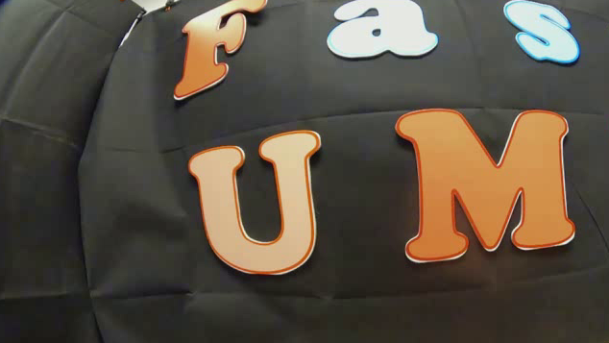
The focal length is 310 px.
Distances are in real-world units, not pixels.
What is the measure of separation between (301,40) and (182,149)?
1.306ft

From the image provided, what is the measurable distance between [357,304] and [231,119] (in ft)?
1.73

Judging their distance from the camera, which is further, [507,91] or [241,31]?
[241,31]

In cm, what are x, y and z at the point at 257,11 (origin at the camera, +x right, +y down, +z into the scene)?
(-15.4, -50.8, 74.4)

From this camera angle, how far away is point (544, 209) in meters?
0.46

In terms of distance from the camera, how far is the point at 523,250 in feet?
1.53

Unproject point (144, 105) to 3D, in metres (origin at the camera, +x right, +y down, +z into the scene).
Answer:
(-0.447, -0.221, 0.752)

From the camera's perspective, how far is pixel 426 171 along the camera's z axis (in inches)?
21.19

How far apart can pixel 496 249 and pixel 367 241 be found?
25.4 centimetres

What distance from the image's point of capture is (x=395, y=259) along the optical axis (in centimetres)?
53.3

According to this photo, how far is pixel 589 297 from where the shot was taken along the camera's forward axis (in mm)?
393

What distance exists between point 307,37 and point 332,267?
0.59m

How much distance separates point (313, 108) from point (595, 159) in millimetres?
635

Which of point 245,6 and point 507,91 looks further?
point 245,6

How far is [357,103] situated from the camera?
604mm

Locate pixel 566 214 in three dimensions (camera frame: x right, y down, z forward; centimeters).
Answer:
(51.9, 7.7, 44.6)

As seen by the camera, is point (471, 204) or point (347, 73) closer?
point (471, 204)

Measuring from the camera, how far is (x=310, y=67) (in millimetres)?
655

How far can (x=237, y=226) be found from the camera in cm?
64.2

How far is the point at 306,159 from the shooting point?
0.61 metres

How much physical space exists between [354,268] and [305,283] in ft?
0.37
